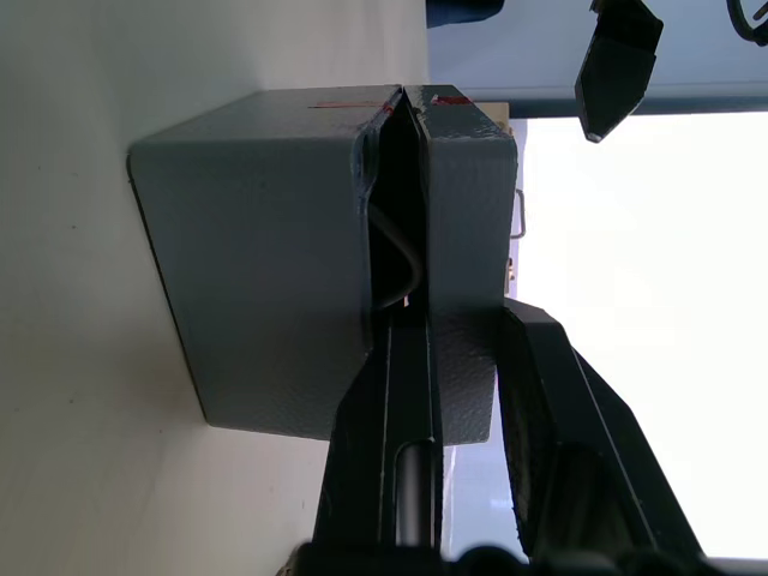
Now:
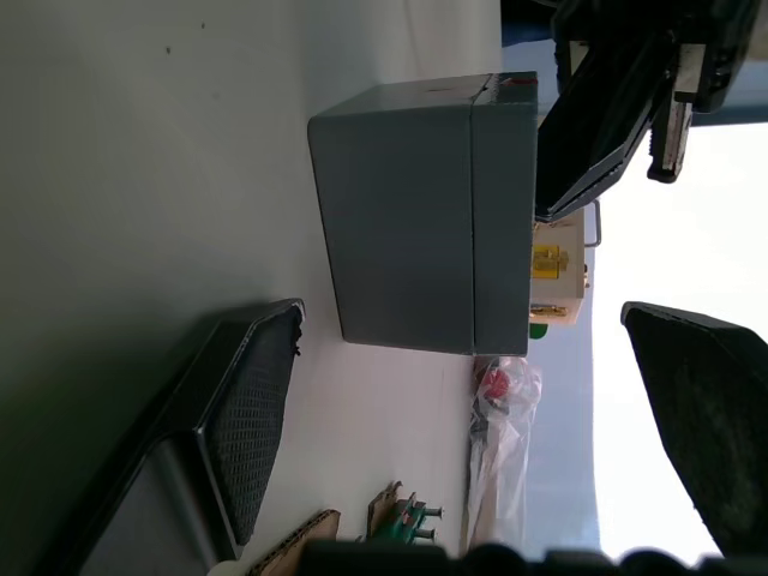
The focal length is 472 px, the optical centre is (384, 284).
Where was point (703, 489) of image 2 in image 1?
on the gripper
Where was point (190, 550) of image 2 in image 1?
on the gripper
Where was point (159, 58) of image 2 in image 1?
out of view
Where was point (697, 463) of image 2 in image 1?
on the gripper
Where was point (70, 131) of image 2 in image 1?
out of view
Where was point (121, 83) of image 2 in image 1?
out of view
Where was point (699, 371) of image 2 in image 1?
on the gripper
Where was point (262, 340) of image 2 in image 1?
on the gripper
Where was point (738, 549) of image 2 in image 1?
on the gripper
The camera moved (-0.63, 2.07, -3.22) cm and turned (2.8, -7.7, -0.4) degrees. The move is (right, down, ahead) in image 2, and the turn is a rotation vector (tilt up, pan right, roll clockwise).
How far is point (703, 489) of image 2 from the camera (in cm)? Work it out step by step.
In image 1: it moves with the camera, so can't triangulate
Depth ≈ 7.4 cm
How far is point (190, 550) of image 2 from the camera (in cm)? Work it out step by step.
In image 1: it moves with the camera, so can't triangulate
Depth ≈ 6.3 cm
